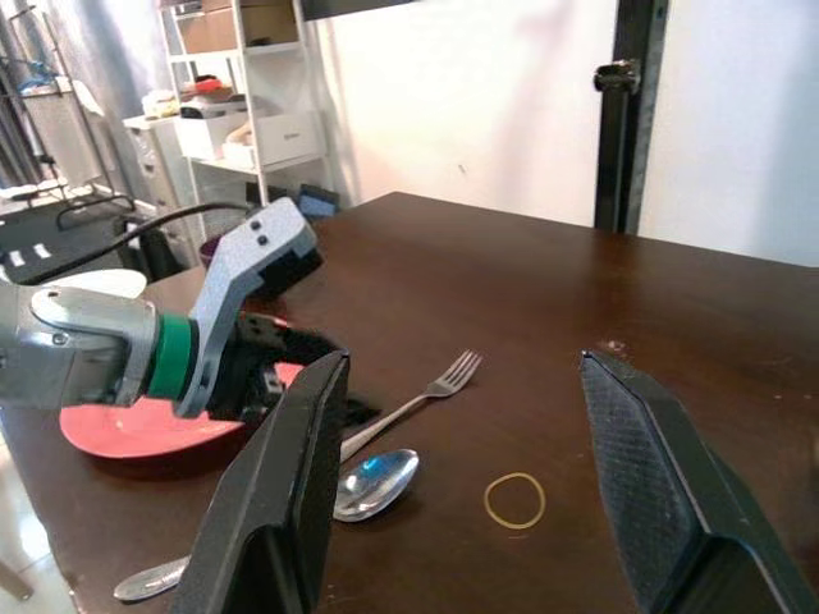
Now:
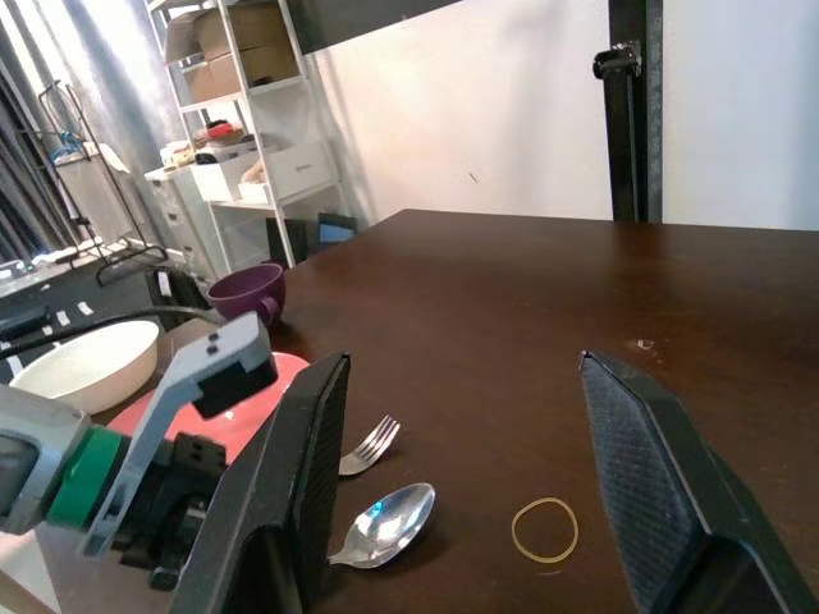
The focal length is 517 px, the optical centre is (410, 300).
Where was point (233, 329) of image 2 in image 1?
moved
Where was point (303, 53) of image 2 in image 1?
[306, 19]
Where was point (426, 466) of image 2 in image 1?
[409, 435]
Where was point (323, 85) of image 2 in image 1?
[321, 54]
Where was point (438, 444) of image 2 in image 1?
[420, 417]
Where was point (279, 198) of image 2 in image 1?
[264, 164]
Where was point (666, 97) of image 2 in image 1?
[657, 117]
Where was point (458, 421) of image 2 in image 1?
[440, 398]
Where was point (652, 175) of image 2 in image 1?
[634, 189]
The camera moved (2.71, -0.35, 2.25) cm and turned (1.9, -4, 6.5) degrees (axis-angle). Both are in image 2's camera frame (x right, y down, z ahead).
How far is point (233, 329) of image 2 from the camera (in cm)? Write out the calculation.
Match in image 1: it moved, so can't triangulate
Depth by eye ≈ 23.8 cm
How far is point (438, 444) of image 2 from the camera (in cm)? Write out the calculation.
Match in image 1: (420, 417)
Lens distortion: small
With the camera's turn undone = (420, 417) rotated by (-1.9, 4, -6.5) degrees = (471, 432)
Shift in x = 471 - 438 = 33 px
Pixels from centre = 471 - 410 = 61 px
Depth = (focal length · move right - pixels from centre · move ahead) / shift = (517 · 2.71 - 61 · 2.25) / 33 = (1401.07 - 137.25) / 33 = 1263.82 / 33 = 38.3 cm
